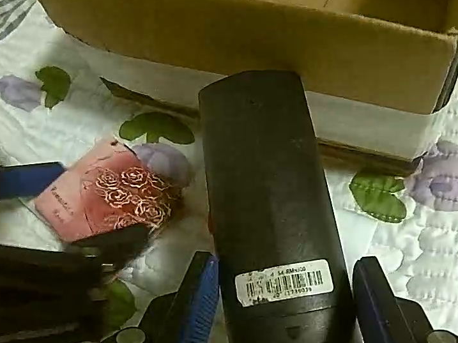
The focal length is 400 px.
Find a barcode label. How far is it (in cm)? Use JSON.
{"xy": [281, 274], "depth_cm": 10.9}
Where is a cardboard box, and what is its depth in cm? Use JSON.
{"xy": [248, 46], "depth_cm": 15.1}
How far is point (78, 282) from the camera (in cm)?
12.0
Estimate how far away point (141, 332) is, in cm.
7.9
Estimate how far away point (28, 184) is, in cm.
18.7
